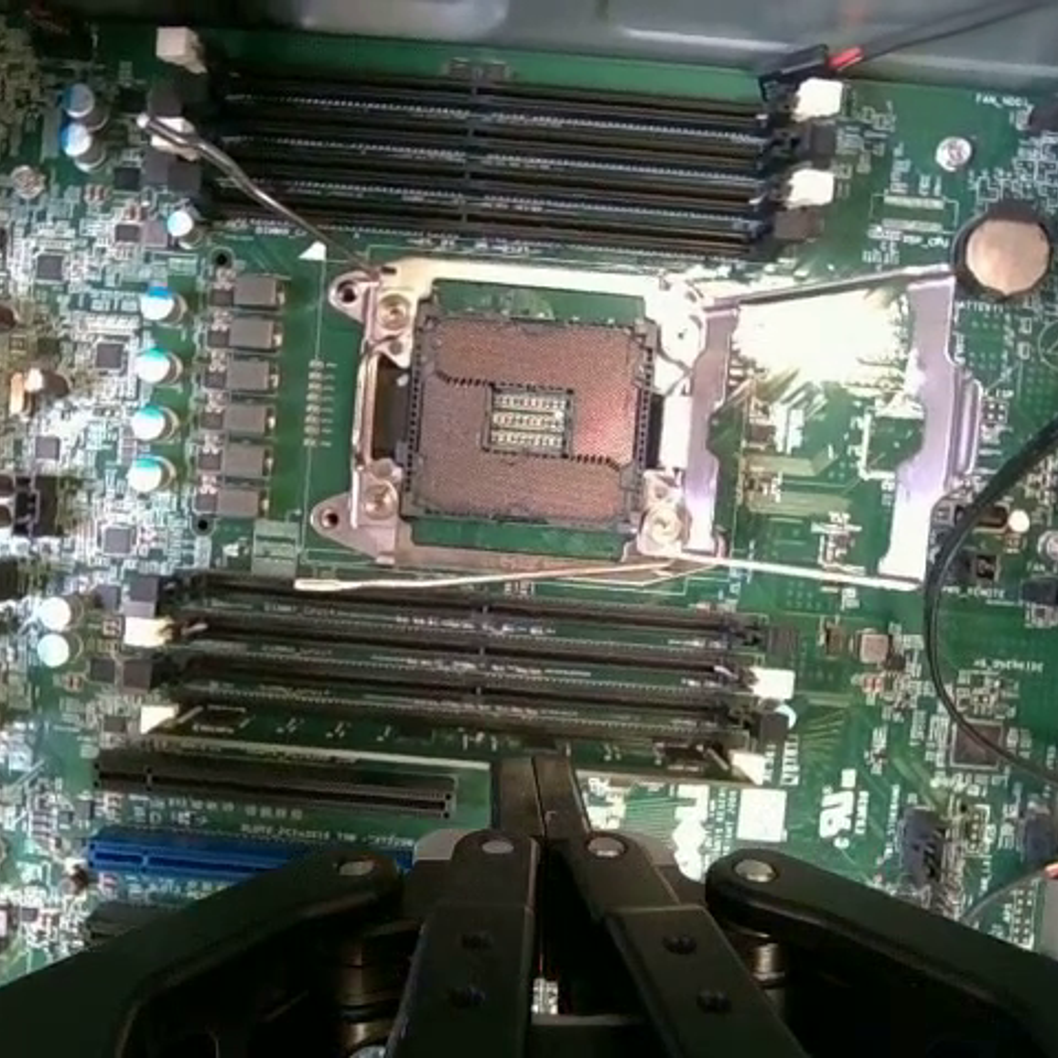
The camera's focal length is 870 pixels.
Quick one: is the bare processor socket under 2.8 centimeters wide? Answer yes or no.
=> no
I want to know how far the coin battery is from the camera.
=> approx. 20.8 centimeters
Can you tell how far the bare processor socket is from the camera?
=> approx. 21.5 centimeters
